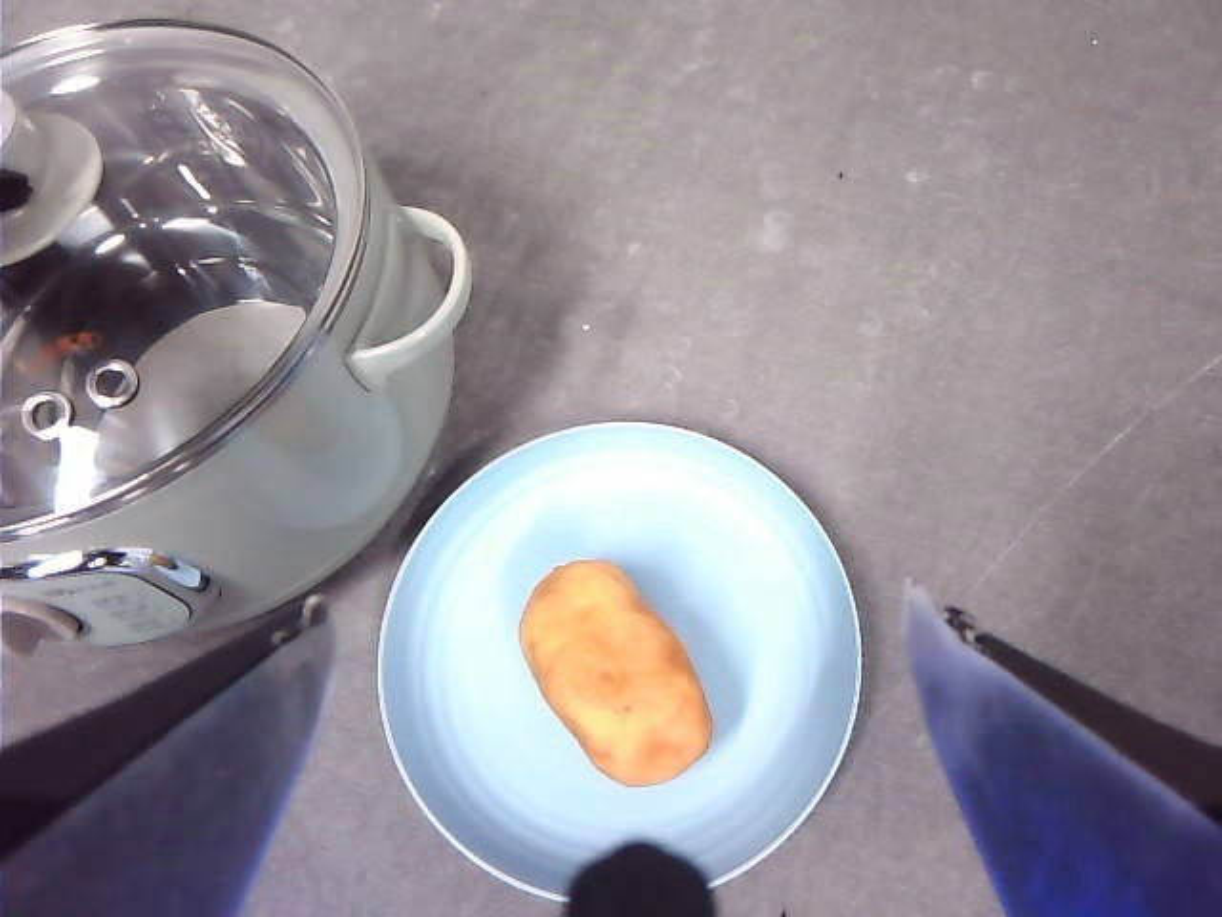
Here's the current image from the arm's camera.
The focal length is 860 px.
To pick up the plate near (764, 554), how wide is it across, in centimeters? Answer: 19.8 cm
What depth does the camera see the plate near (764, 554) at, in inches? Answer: 15.1 in
